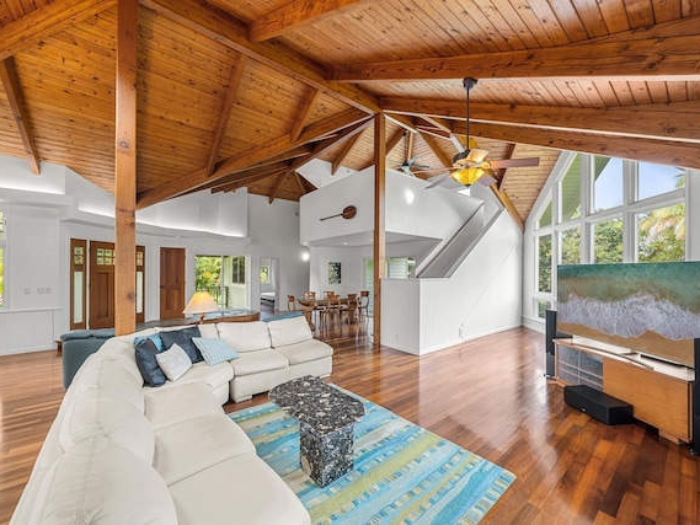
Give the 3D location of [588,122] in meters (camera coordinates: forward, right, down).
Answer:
(3.24, 2.61, -1.53)

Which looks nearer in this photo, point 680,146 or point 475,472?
point 475,472

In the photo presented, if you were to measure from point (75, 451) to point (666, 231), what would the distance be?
6.41m

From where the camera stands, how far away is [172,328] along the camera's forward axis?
12.3 feet

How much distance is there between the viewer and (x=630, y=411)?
2958mm

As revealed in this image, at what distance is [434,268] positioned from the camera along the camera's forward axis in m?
7.49

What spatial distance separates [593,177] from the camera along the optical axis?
5.76 m

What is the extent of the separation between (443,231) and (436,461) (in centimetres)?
598

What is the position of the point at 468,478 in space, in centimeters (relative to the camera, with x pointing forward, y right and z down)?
(220, 87, 158)

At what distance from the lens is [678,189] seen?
3.93 metres

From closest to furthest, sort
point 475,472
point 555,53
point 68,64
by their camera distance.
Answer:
point 475,472 < point 555,53 < point 68,64

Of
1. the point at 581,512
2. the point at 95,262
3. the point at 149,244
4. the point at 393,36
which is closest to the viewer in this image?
the point at 581,512

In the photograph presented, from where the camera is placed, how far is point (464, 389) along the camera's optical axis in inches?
151

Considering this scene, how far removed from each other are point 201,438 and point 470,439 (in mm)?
2215

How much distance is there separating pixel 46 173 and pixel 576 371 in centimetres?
908

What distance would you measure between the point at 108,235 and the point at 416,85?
7.52 meters

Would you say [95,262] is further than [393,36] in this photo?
Yes

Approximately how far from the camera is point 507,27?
2.78m

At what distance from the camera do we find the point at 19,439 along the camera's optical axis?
112 inches

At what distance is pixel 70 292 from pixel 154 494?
290 inches

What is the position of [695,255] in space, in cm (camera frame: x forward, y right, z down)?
(328, 388, -8)

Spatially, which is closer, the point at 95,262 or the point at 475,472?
the point at 475,472

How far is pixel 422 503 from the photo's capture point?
78.4 inches
